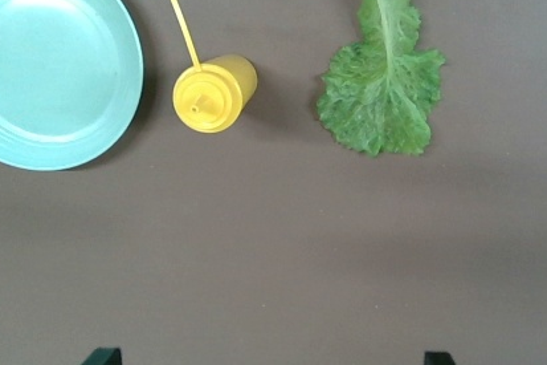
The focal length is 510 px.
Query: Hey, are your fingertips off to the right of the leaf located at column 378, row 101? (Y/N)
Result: N
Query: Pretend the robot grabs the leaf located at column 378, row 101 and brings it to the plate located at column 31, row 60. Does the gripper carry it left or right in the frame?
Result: Left
